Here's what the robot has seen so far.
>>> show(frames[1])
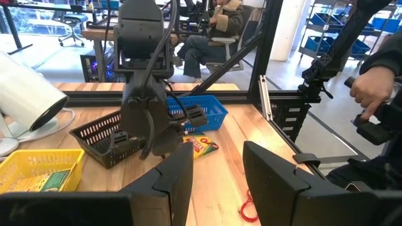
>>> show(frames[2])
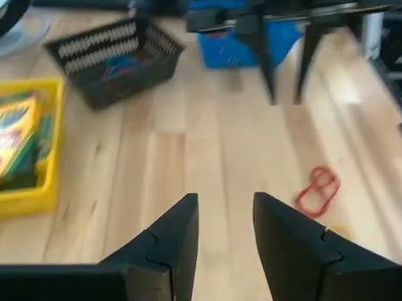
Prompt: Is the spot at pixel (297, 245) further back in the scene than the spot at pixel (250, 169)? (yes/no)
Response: No

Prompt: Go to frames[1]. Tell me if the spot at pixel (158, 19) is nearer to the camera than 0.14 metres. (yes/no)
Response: No

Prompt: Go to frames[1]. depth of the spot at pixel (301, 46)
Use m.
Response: 4.14 metres

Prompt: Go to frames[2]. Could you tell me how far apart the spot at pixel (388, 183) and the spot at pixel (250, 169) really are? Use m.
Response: 0.17 metres

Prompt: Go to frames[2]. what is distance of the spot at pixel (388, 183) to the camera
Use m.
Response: 0.34 metres

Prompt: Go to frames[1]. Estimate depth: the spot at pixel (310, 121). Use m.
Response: 2.39 metres

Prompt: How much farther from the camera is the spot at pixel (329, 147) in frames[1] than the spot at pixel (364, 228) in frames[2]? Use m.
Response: 1.65 metres

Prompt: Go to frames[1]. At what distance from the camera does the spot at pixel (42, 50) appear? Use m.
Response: 3.67 metres

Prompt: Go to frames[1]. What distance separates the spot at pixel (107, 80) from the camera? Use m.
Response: 2.08 metres

